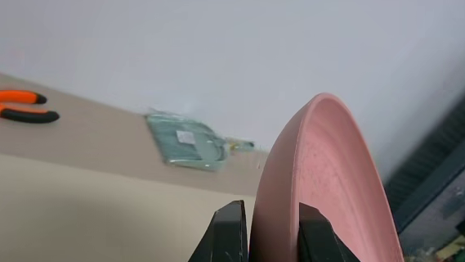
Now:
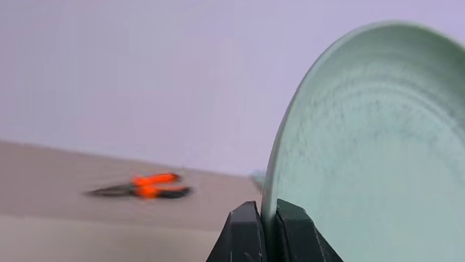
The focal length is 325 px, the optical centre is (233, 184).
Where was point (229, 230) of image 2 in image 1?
on the gripper
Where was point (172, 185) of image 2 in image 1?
[33, 106]
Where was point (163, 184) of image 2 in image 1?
[19, 104]
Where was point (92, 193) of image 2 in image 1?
out of view
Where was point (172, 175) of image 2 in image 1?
[34, 94]
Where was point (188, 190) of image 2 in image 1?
[54, 115]
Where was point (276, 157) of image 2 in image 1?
moved
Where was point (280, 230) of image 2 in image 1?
on the gripper
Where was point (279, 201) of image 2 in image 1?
on the gripper
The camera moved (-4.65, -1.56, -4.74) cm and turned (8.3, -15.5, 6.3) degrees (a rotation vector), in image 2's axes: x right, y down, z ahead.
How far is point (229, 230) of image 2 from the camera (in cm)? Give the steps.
Same point in image 1: it moves with the camera, so can't triangulate
Estimated depth ≈ 7.7 cm
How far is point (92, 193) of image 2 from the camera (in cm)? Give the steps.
Same point in image 1: out of view, so can't triangulate
Estimated depth ≈ 44.2 cm
